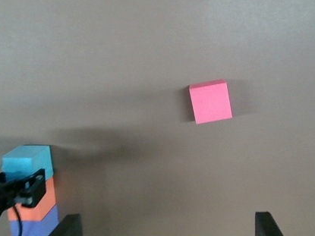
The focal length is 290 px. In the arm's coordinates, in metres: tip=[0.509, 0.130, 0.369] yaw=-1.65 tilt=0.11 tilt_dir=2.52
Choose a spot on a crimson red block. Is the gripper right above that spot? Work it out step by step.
Crimson red block: at (210, 101)
Where the gripper would land: (191, 105)
Gap right in the picture ≈ 0.030 m
Gap up in the picture ≈ 0.006 m
Picture right, in the arm's axes = (cos(yaw), sin(yaw)) = (cos(-1.65), sin(-1.65)) = (-0.079, -0.997)
Picture up, in the arm's axes = (-sin(yaw), cos(yaw)) = (0.997, -0.079)
Move = gap right × picture right + gap up × picture up = 0.030 × (-0.079, -0.997) + 0.006 × (0.997, -0.079) = (0.004, -0.030) m
Target = tip + move = (0.509, 0.130) + (0.004, -0.030) = (0.513, 0.100) m
Length of the move = √(0.004² + (-0.030)²) = 0.030 m
Lined up (within 0.02 m)? 0.030 ≥ 0.02, so no
